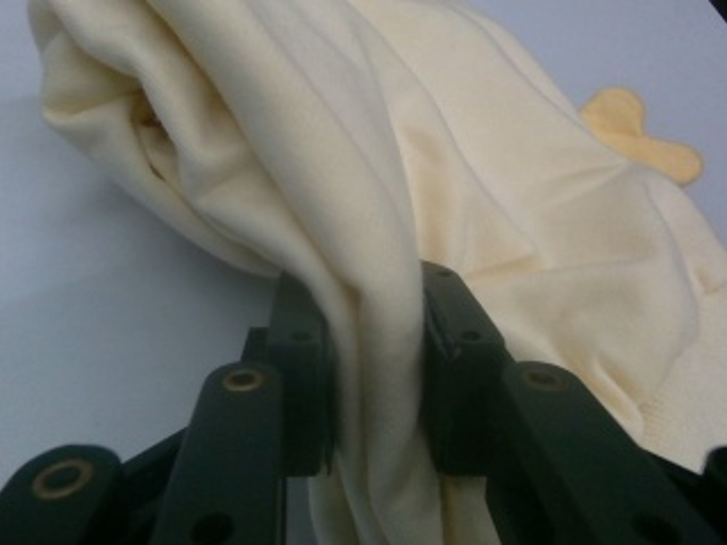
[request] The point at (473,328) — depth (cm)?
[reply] 8.2 cm
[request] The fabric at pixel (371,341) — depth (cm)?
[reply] 8.6 cm
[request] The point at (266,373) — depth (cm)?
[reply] 7.1 cm
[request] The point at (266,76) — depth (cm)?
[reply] 8.6 cm
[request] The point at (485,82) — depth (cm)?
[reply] 21.5 cm
